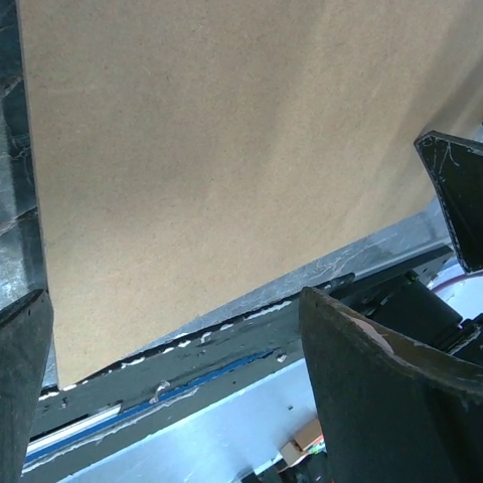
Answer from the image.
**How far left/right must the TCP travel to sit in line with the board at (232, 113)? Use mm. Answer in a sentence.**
The side offset from the fingertips to the board at (232, 113) works out to 21mm to the right.

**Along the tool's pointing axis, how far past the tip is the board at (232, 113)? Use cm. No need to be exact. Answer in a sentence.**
The board at (232, 113) lies ahead of the gripper tips, along the gripper axis, by 6cm.

